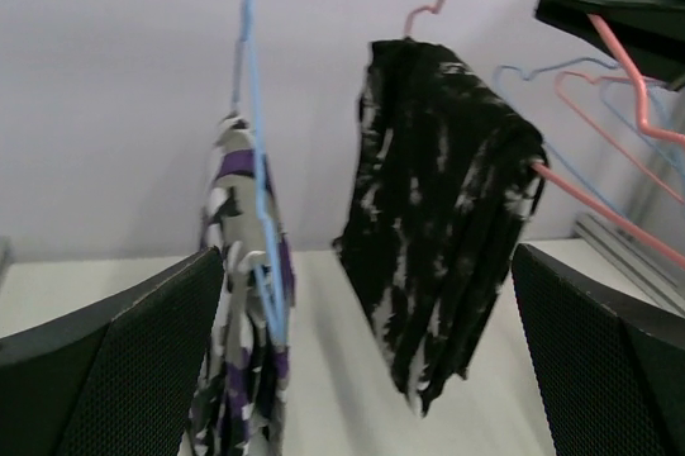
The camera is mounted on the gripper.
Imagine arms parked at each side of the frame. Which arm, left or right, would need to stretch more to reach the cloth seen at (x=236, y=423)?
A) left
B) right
B
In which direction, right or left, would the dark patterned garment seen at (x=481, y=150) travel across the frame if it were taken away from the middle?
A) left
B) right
B
